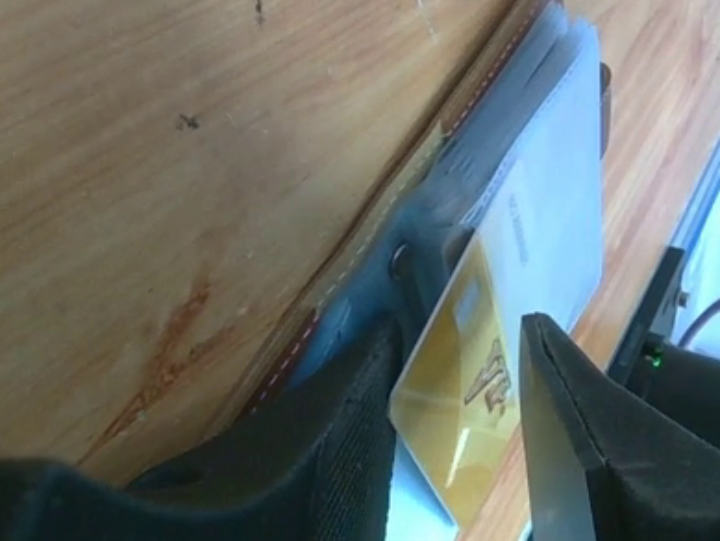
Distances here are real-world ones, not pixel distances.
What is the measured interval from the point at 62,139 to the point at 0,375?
0.081 feet

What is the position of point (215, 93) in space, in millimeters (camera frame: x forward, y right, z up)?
(101, -18, 22)

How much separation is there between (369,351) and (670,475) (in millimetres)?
56

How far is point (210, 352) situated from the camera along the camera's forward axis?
4.52 inches

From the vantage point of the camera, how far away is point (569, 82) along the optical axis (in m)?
0.17

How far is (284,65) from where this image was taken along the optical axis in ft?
0.36

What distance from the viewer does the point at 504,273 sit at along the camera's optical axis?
16.3cm

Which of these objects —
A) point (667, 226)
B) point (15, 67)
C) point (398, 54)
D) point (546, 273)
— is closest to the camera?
point (15, 67)

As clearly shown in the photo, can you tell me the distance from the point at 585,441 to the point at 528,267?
9.4cm

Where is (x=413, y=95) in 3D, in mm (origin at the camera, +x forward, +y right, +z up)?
(144, 10, 32)

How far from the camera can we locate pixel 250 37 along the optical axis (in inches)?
4.06

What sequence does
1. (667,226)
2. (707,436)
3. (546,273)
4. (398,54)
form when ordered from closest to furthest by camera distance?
1. (398,54)
2. (546,273)
3. (707,436)
4. (667,226)

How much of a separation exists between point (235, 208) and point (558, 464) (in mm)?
54

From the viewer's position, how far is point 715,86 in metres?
0.46

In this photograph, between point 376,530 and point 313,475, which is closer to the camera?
point 313,475

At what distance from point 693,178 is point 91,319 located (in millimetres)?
459

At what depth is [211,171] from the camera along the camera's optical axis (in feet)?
0.34

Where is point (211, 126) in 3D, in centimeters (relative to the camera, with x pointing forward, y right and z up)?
(10.2, -1.8, 1.8)

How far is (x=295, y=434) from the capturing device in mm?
89

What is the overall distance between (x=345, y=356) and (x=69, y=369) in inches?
1.47

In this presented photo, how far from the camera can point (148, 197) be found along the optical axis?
9.7 cm

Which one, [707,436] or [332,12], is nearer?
[332,12]

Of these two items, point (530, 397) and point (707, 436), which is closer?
point (530, 397)
